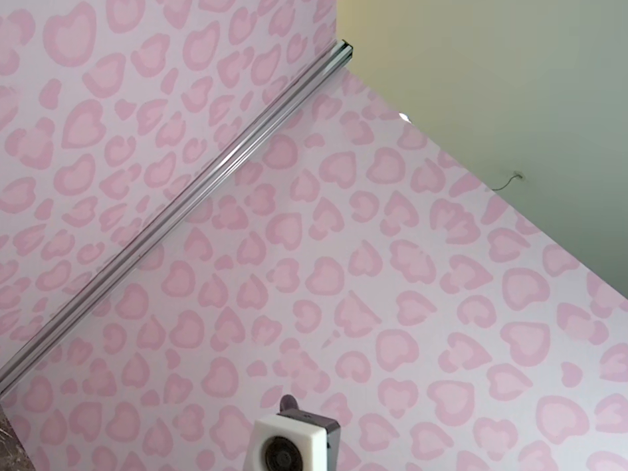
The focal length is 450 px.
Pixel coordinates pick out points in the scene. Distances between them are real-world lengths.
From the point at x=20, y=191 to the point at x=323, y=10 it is 615 millimetres.
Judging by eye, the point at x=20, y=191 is 557 millimetres from the camera.
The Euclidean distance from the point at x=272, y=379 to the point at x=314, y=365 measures 79 millimetres.
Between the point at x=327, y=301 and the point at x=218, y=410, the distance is 276 millimetres.
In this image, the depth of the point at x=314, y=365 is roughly 810 millimetres.
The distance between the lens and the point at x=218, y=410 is 779 millimetres.
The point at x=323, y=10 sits 891 millimetres from the camera.
